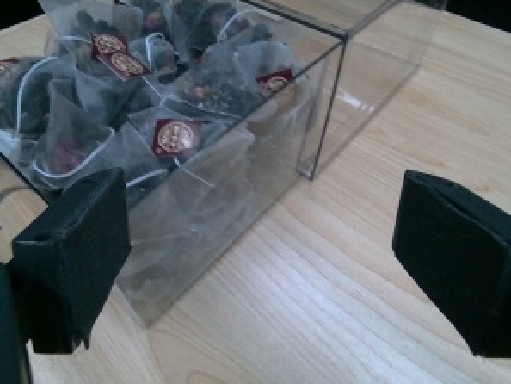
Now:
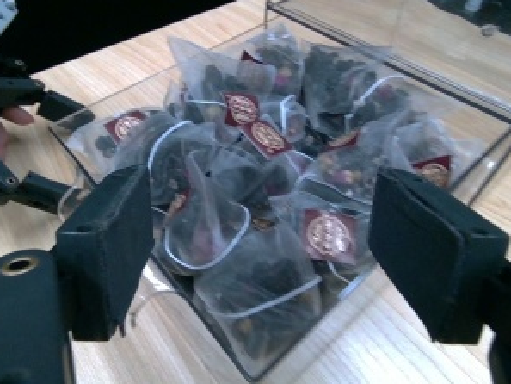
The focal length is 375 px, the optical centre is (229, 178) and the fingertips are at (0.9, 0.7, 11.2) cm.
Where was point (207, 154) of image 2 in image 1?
[73, 84]
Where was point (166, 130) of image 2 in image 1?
[31, 66]
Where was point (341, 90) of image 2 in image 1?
[201, 25]
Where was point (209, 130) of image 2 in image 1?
[70, 61]
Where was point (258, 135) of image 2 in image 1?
[117, 62]
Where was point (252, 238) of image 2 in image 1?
[108, 147]
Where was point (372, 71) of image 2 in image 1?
[233, 8]
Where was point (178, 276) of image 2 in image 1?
[49, 192]
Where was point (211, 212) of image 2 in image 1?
[71, 130]
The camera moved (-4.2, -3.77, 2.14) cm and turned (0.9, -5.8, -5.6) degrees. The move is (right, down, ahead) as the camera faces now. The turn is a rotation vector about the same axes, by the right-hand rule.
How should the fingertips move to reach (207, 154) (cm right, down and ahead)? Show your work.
In image 1: (73, 84)
Lens distortion: small
Corrected for the turn = (73, 84) rotated by (-0.9, 5.8, 5.6) degrees = (125, 81)
Shift in x = 125 - 207 = -82 px
Pixels from centre = 125 - 229 = -104 px
Depth = (focal length * move right - pixels from centre * move ahead) / shift = (375 * (-4.2) - (-104) * 2.14) / (-82) = (-1575 - (-222.56)) / (-82) = -1352.44 / (-82) = 16.5 cm
Right of the camera = (x - centre x) * depth / focal length = (207 - 229) * 16.5 / 375 = -1.0 cm
Down from the camera = (y - centre y) * depth / focal length = (154 - 178) * 16.5 / 375 = -1.1 cm
Offset = (right, down, depth) - fingertips = (-1.0, -1.1, 16.5) - (0.9, 0.7, 11.2) = (-1.9, -1.8, 5.3) cm
Between the fingers? no
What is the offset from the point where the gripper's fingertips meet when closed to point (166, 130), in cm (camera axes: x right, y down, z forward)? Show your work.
In image 1: (31, 66)
Lens distortion: small
Corrected for the turn = (31, 66) rotated by (-0.9, 5.8, 5.6) degrees = (89, 61)
Shift in x = 89 - 166 = -77 px
Pixels from centre = 89 - 229 = -140 px
Depth = (focal length * move right - pixels from centre * move ahead) / shift = (375 * (-4.2) - (-140) * 2.14) / (-77) = (-1575 - (-299.6)) / (-77) = -1275.4 / (-77) = 16.6 cm
Right of the camera = (x - centre x) * depth / focal length = (166 - 229) * 16.6 / 375 = -2.8 cm
Down from the camera = (y - centre y) * depth / focal length = (130 - 178) * 16.6 / 375 = -2.1 cm
Offset = (right, down, depth) - fingertips = (-2.8, -2.1, 16.6) - (0.9, 0.7, 11.2) = (-3.7, -2.8, 5.4) cm
Between the fingers? no
